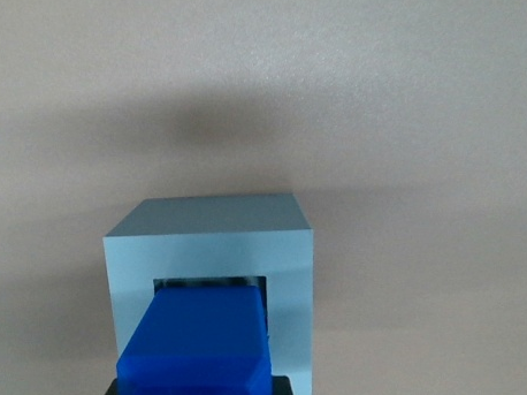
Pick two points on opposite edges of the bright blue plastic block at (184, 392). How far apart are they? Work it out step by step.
Real size ≈ 4.6 cm
Endpoints: (117, 392), (272, 392)
Apparent size = 272 − 117 = 155 px
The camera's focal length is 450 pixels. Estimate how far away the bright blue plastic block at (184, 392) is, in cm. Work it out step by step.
Depth = focal length × real size / apparent size = 450 × 4.6 / 155 = 13.4 cm
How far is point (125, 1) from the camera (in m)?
0.24
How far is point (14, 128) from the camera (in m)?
0.26
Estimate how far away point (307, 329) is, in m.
0.20
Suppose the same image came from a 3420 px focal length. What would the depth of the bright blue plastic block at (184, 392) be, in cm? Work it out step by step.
Depth = focal length × real size / apparent size = 3420 × 4.6 / 155 = 101.5 cm
